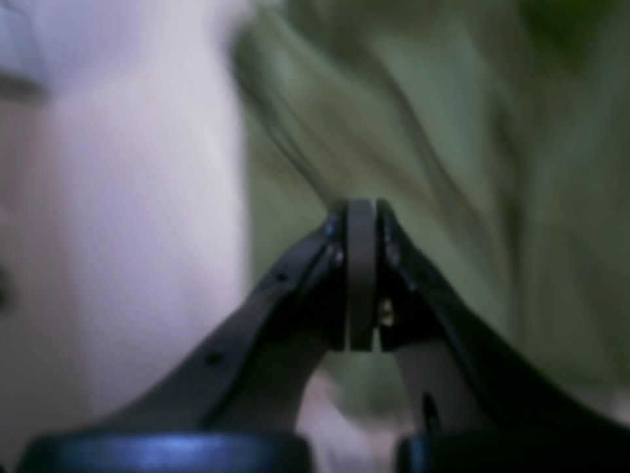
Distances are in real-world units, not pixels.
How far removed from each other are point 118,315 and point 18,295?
0.24 m

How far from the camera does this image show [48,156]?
38.9 centimetres

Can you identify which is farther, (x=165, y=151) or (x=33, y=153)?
(x=33, y=153)

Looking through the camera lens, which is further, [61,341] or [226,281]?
[61,341]

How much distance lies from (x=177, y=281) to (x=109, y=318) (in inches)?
4.70

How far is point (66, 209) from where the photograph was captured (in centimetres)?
37.6

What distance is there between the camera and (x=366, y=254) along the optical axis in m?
0.10

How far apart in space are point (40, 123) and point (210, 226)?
27.4 cm

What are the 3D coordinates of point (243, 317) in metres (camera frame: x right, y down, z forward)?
(-0.014, 0.017, 0.075)

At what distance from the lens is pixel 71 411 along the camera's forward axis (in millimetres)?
431

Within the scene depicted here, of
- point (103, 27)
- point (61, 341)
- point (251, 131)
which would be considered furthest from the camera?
point (61, 341)

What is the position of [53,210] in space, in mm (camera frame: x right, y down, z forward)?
(-263, -26, 395)

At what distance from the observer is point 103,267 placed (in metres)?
0.34

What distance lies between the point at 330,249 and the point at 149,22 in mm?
260

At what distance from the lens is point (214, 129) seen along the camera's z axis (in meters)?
0.24

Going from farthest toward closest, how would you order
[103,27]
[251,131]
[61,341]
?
[61,341] > [103,27] > [251,131]

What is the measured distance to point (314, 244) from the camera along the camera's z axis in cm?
9.8

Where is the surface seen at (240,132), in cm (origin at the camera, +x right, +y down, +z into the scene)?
(-4.4, -6.3, 22.5)

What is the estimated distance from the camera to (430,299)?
0.07 m

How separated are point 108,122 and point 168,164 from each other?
3.40 inches

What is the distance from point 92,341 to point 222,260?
22.2 centimetres

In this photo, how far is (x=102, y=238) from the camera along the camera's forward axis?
339 millimetres

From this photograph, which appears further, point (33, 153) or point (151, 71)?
point (33, 153)
